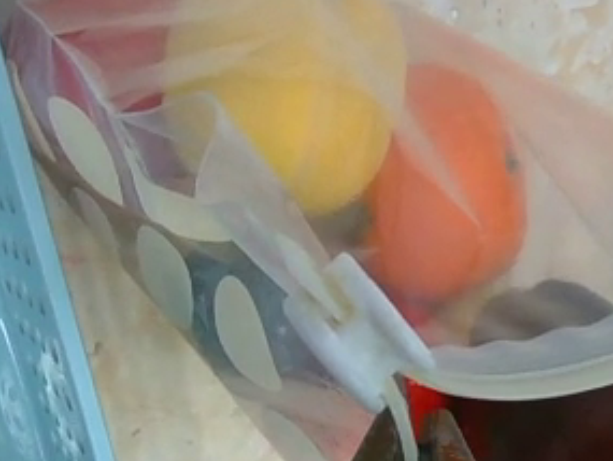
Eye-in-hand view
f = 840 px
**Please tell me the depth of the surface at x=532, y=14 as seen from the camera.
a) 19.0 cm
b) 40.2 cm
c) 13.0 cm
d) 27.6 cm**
b

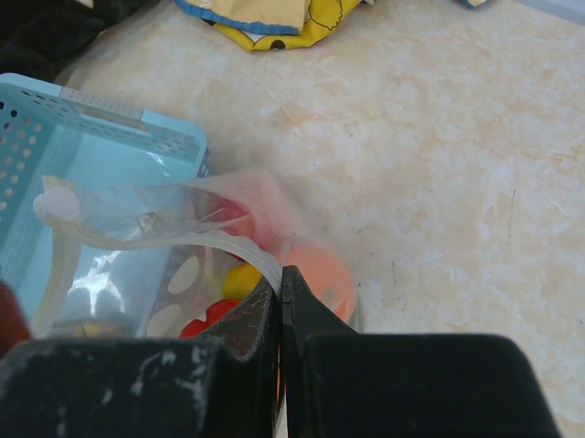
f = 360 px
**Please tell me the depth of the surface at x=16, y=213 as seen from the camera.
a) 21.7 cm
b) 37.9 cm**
b

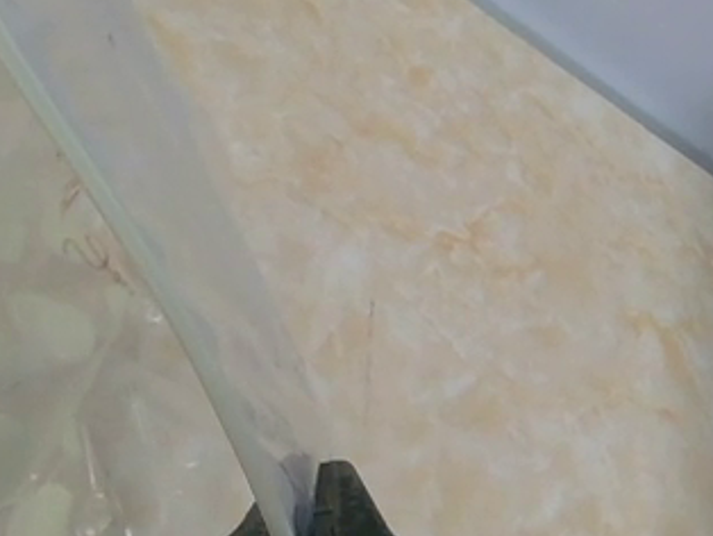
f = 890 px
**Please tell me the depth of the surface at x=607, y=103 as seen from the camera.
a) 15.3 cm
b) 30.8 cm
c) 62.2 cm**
c

